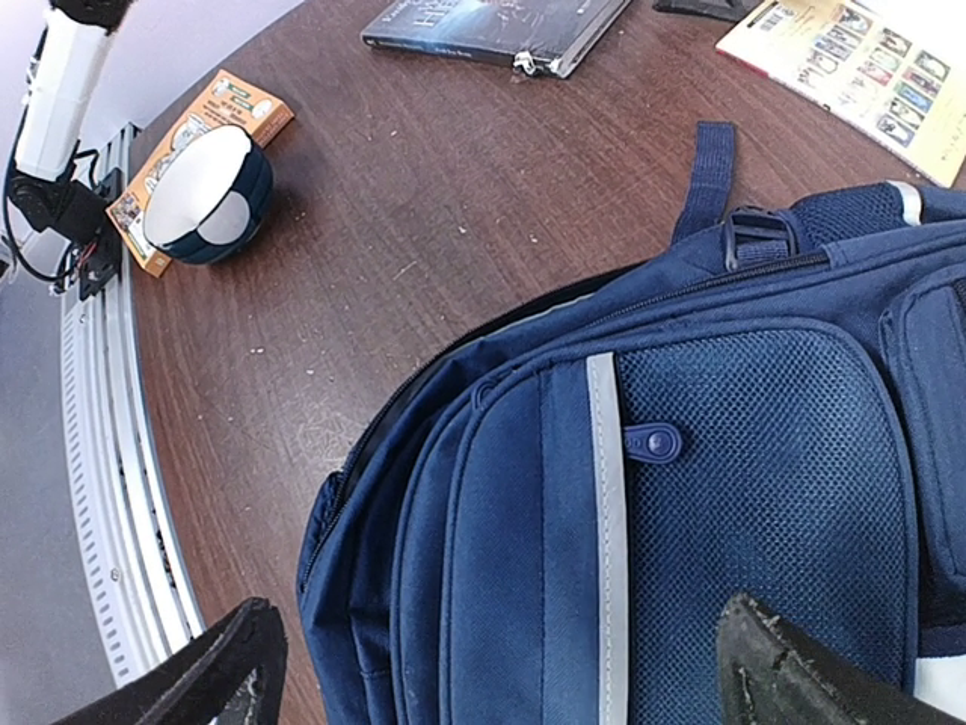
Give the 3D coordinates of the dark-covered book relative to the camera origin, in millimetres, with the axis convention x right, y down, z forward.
[34, -245, 337]
